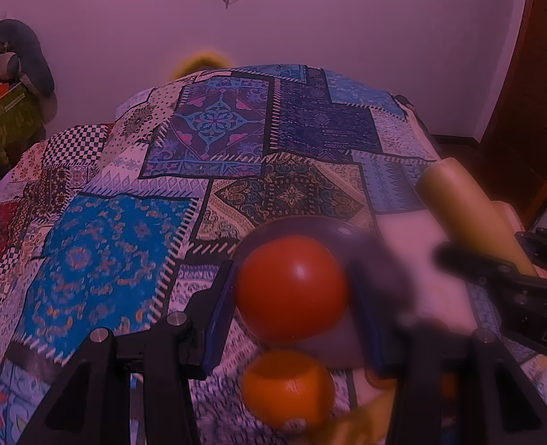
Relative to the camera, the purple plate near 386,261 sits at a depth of 29.2 cm.
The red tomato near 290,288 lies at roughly 9.4 cm from the camera.
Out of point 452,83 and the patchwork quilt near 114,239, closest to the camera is the patchwork quilt near 114,239.
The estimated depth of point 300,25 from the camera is 106.5 cm.
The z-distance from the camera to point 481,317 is 23.8 cm.
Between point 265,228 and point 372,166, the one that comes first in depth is point 265,228.
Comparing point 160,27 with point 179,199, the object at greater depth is point 160,27.
